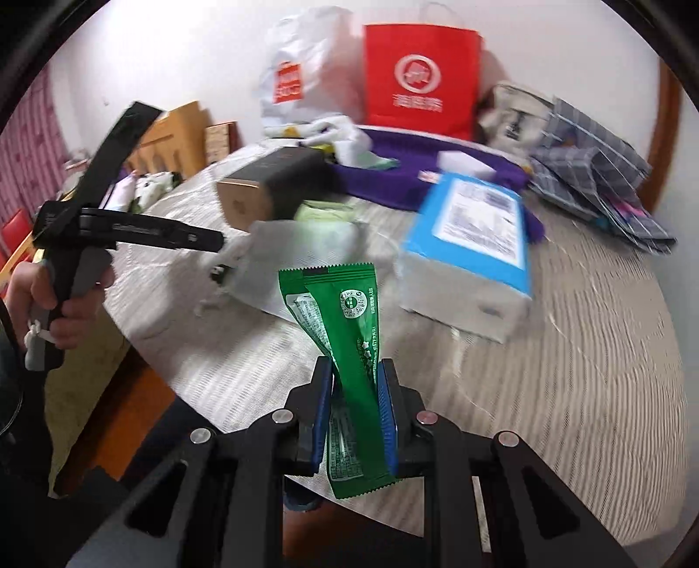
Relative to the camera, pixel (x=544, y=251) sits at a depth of 10.2 in.
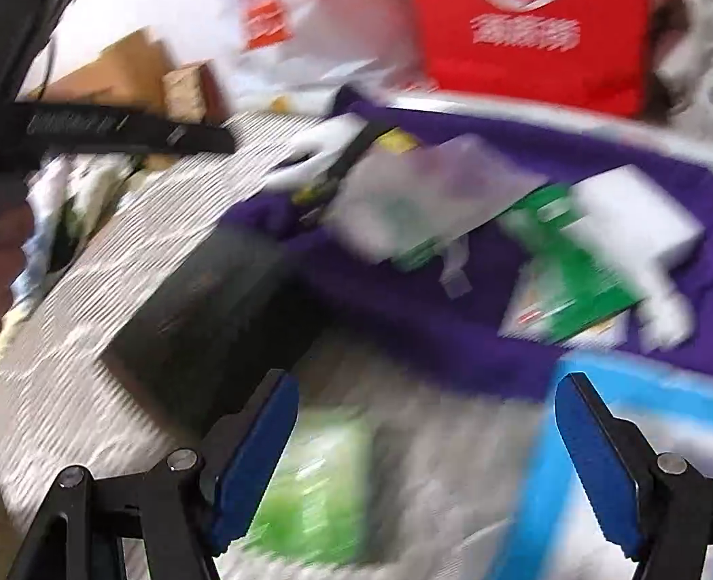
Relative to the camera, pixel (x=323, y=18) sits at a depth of 14.4 in.
